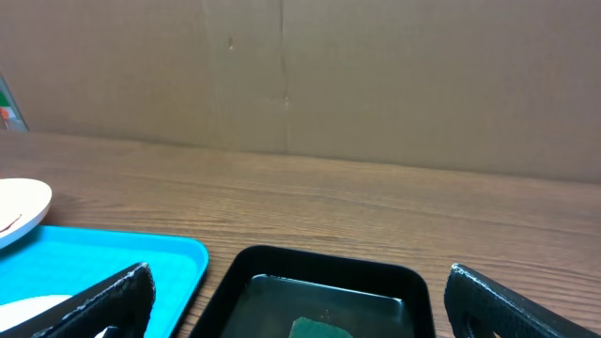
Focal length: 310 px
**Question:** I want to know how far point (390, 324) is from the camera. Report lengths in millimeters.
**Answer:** The camera is 287 millimeters from point (390, 324).

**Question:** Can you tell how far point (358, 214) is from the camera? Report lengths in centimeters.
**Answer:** 46.2 centimeters or so.

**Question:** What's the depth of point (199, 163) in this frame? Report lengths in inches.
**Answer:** Roughly 24.8 inches from the viewpoint.

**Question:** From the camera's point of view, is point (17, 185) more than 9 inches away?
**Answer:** Yes.

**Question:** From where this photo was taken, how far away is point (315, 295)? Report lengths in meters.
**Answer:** It's about 0.318 meters away.

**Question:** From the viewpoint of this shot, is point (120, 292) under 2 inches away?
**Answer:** No.

